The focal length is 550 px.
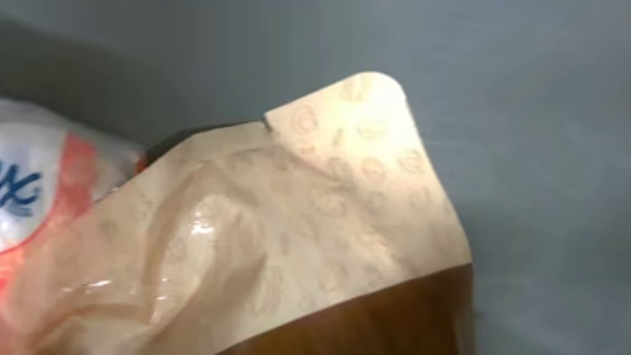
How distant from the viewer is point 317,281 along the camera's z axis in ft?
0.282

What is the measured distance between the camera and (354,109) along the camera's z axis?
0.111 m

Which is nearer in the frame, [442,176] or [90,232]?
[90,232]

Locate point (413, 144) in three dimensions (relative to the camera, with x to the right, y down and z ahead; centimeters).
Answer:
(1.9, -0.6, 11.3)

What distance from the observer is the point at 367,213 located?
0.330ft

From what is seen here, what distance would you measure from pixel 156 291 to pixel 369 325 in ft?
0.112

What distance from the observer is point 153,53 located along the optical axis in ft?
0.366

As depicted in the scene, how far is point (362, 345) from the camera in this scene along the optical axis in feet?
0.278

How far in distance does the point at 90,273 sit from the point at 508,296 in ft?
0.275

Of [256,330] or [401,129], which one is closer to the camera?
[256,330]

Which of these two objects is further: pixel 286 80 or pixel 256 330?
pixel 286 80

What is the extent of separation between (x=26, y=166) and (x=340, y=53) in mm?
63

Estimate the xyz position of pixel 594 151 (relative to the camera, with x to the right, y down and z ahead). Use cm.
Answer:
(5.6, -0.5, 11.5)

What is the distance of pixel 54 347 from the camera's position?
0.275 ft

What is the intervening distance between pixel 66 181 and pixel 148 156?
24 mm

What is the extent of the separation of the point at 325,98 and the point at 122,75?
4.2 cm

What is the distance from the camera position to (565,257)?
11.7cm

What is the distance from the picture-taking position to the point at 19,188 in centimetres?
8.6

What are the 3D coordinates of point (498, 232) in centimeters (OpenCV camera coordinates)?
(3.8, 1.2, 11.7)

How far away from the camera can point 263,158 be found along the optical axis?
10.1cm

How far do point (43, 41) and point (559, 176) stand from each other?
0.358 ft
